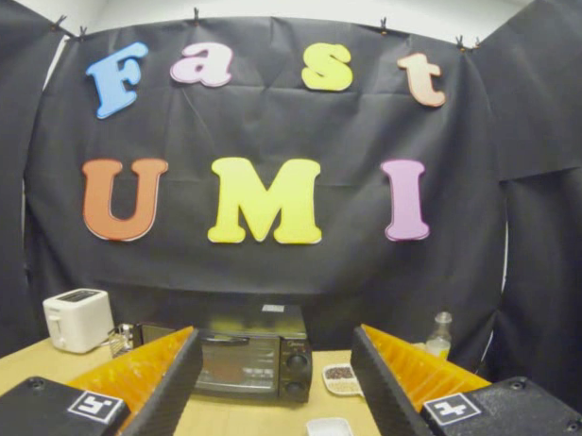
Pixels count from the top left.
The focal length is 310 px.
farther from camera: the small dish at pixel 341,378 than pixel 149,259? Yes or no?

no

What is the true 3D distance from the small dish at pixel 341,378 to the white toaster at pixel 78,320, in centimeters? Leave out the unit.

67.7

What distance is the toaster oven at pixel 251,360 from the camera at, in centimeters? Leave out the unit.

51.8

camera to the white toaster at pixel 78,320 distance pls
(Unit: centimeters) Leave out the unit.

62.0

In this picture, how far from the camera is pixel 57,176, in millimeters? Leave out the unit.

890

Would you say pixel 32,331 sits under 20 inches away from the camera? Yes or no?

no

